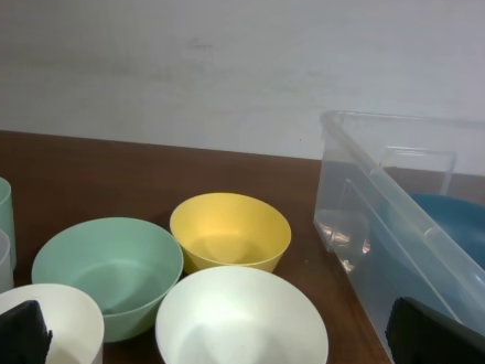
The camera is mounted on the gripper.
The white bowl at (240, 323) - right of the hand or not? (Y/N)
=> Y
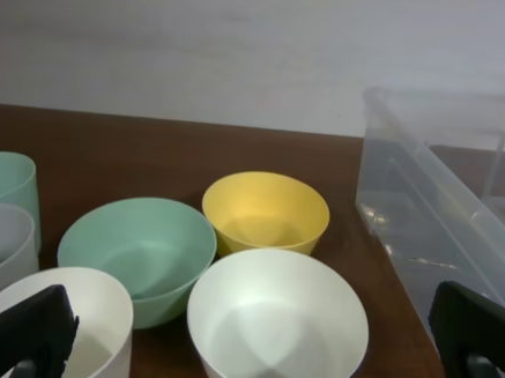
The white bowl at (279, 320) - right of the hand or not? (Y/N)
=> Y
